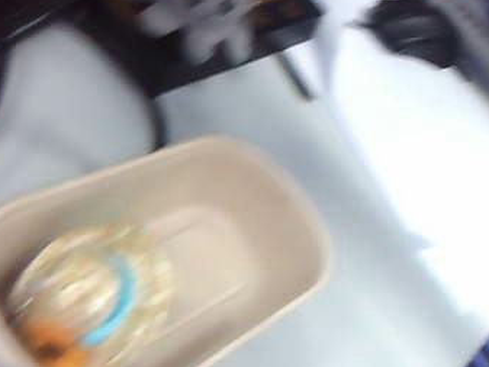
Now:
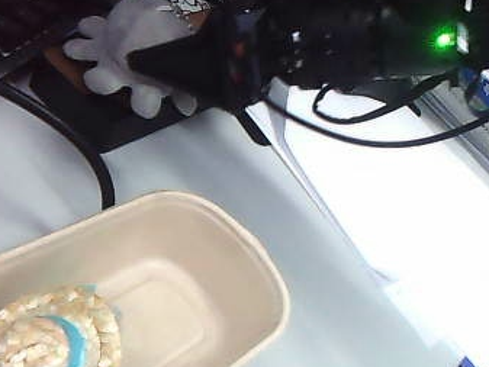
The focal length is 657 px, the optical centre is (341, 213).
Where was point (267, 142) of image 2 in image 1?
[316, 95]
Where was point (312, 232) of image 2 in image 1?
[354, 192]
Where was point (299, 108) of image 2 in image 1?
[347, 65]
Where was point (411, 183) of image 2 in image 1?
[454, 150]
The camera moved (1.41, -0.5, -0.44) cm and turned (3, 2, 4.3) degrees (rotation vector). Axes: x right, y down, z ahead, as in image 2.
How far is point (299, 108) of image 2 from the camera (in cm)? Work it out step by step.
Match in image 1: (347, 65)
Lens distortion: small
Corrected for the turn = (347, 65) rotated by (-3, -2, -4.3) degrees = (314, 101)
Shift in x = 314 - 299 = 15 px
Pixels from centre = 314 - 341 = -27 px
Depth = (focal length * move right - pixels from centre * move ahead) / shift = (657 * 1.41 - (-27) * (-0.44)) / 15 = (926.37 - 11.88) / 15 = 914.49 / 15 = 61.0 cm
